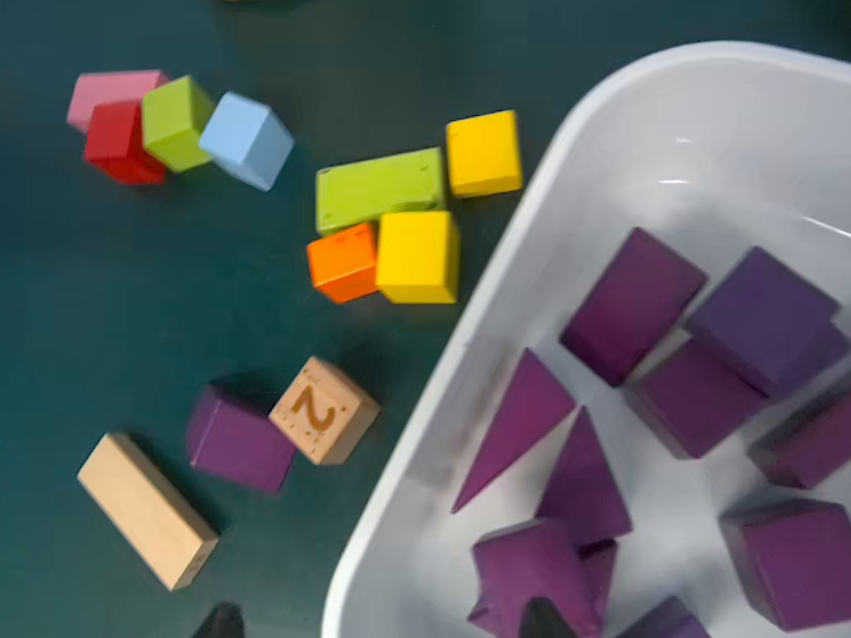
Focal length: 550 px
### How far is the orange cube at (339, 255) away from the purple brick at (640, 296)? In cm, please.
12.0

### Measure longest side of the purple brick at (640, 296). In cm, please.
5.1

### Looking at the picture, what's the actual width of the orange cube at (339, 255)? In cm, please.
2.9

### Tell me which of the orange cube at (339, 255) and the purple brick at (640, 296) sits nearer to the lens.
purple brick

